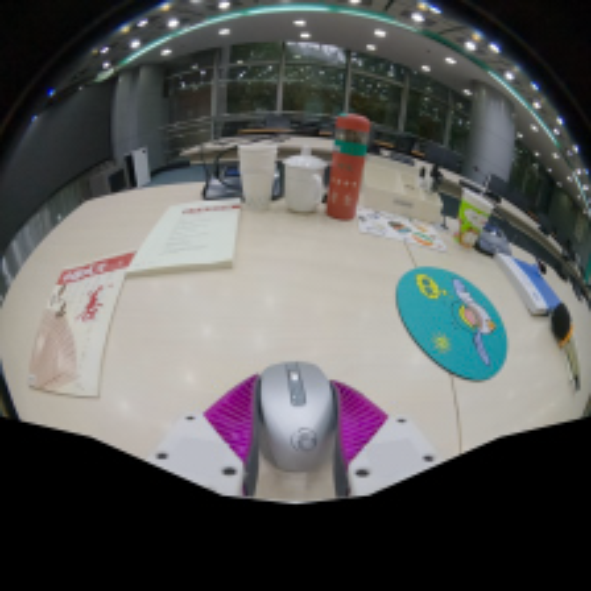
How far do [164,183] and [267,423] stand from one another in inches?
160.33

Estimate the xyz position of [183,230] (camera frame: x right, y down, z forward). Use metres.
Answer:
(-0.206, -0.117, 0.377)

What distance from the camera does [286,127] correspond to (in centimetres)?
326.0

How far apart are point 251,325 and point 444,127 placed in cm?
621.8

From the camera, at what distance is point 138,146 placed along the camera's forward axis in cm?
290.3

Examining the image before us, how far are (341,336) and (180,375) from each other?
173 mm

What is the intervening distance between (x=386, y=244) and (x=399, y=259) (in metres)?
0.051

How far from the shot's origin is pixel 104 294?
257mm

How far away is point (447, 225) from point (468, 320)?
398 millimetres

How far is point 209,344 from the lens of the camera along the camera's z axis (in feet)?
0.743

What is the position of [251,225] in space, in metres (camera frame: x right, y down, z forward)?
(-0.083, -0.130, 0.416)

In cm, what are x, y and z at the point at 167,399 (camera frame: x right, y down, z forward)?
(-12.0, 9.8, 17.5)

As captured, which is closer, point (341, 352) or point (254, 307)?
point (341, 352)

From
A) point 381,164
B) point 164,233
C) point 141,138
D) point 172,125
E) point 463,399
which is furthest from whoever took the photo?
point 172,125

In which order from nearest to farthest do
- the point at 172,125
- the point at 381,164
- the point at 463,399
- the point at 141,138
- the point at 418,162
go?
the point at 463,399, the point at 381,164, the point at 418,162, the point at 141,138, the point at 172,125

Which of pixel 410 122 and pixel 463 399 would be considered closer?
pixel 463 399

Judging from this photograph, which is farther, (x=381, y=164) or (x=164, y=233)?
(x=381, y=164)

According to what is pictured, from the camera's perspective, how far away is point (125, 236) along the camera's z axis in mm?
388

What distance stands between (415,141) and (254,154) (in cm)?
288.8

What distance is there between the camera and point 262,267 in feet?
1.060

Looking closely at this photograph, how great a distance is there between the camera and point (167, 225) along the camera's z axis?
394 mm

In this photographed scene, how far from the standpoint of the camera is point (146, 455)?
12.9 centimetres

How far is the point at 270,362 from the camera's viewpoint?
217 mm
